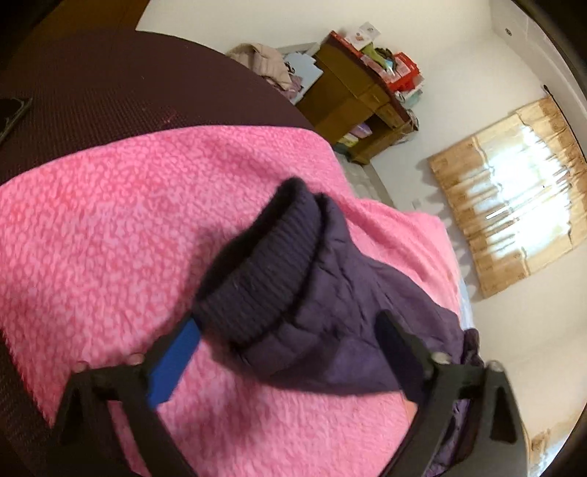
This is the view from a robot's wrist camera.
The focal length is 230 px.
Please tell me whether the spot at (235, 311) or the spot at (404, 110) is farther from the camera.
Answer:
spot at (404, 110)
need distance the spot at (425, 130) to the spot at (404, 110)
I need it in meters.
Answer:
0.78
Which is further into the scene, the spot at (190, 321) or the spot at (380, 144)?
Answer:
spot at (380, 144)
